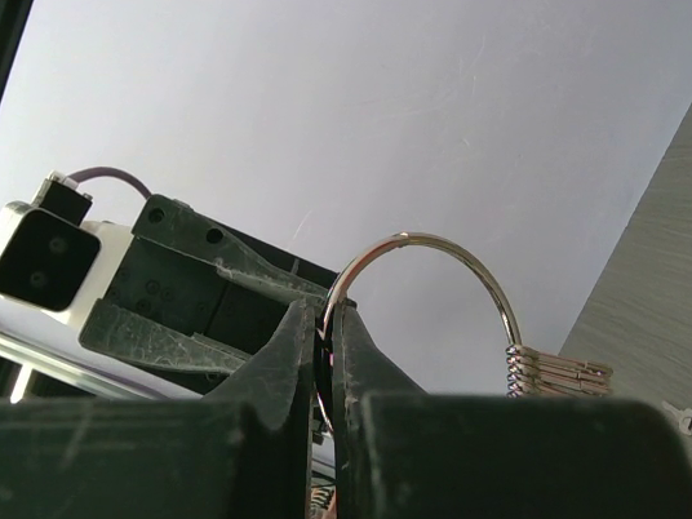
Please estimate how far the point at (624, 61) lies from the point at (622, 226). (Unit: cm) 25.2 cm
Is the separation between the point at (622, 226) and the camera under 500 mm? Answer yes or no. no
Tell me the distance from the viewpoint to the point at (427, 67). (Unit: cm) 76.0 cm
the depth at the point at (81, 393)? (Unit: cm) 80.8 cm
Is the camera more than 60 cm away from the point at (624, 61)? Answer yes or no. yes
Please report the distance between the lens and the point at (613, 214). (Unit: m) 0.810 m
